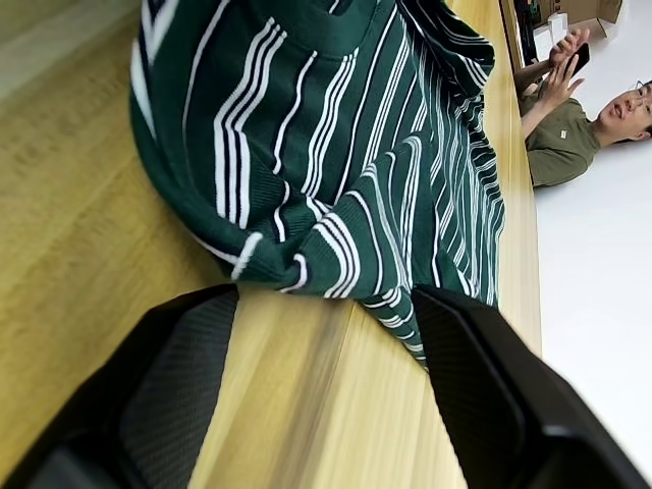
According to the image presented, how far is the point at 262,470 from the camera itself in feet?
0.342

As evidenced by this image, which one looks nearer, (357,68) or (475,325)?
(475,325)

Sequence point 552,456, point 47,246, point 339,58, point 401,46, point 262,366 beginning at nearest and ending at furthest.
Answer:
point 552,456, point 47,246, point 262,366, point 339,58, point 401,46

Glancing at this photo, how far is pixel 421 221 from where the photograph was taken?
0.213 metres

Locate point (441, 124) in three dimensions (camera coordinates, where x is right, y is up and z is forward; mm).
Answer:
(98, 118, 265)

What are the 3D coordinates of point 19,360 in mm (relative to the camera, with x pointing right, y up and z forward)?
(-65, -20, 64)

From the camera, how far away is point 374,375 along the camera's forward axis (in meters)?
0.161

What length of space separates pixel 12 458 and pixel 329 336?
101 millimetres

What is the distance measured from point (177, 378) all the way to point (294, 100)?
10.6cm

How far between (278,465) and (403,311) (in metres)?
0.095

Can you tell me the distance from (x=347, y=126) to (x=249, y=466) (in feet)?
0.479

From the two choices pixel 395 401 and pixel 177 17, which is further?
pixel 395 401

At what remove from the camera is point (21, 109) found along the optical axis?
0.068 meters

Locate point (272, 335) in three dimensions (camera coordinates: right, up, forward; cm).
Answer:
(-2.0, -2.7, 11.4)

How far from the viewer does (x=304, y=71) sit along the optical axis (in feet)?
0.408

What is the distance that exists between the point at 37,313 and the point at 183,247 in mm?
37

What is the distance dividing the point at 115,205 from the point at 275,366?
0.236 feet

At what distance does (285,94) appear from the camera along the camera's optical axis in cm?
11.7

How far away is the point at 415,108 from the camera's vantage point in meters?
0.218

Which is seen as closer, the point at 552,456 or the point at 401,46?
the point at 552,456

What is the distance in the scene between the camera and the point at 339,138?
14.5cm

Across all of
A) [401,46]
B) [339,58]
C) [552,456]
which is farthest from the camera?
[401,46]

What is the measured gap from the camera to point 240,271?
89mm
